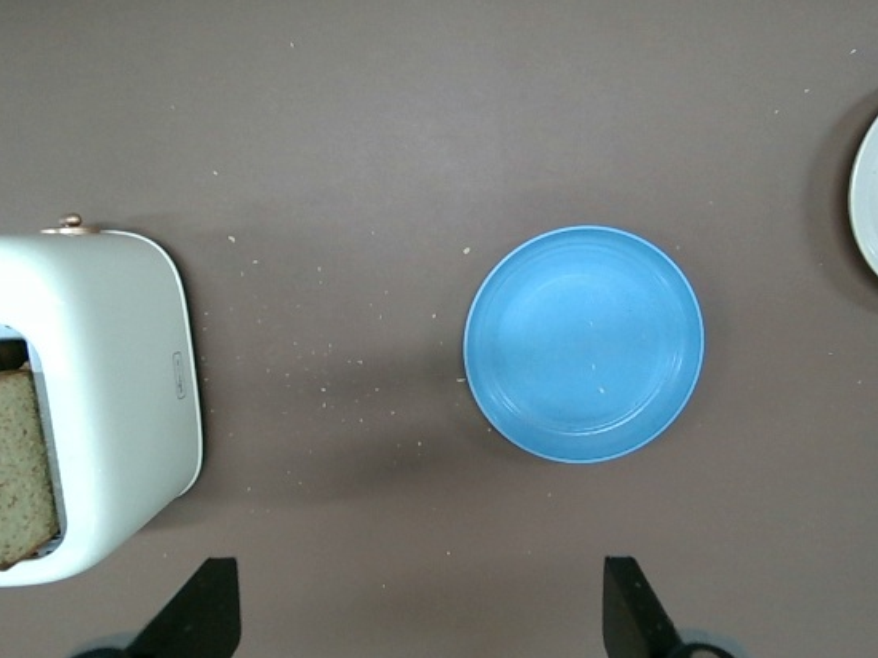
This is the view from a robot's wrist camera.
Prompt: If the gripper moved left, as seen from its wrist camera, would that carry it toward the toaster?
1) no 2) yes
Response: 2) yes

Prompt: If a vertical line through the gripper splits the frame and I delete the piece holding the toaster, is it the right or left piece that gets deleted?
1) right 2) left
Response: 2) left

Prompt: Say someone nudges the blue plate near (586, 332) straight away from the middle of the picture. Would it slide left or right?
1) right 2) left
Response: 1) right

